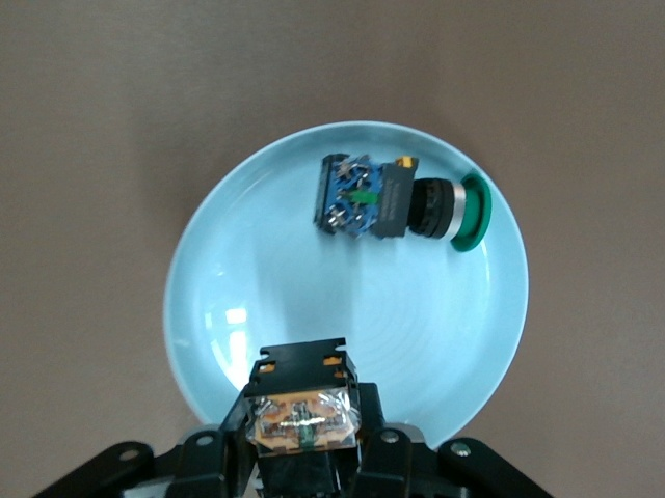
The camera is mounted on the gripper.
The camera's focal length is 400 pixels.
Prompt: Estimate depth: the point @ (302, 415). Round it. Tell me briefly.
Response: I'd say 0.14 meters.

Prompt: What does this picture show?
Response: A black gripper holds a clear-sided electrical part near a light blue plate, which has a push button with a green cap and a blue contact block on it.

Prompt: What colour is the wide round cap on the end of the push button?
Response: The cap is green.

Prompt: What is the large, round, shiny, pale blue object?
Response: A plate

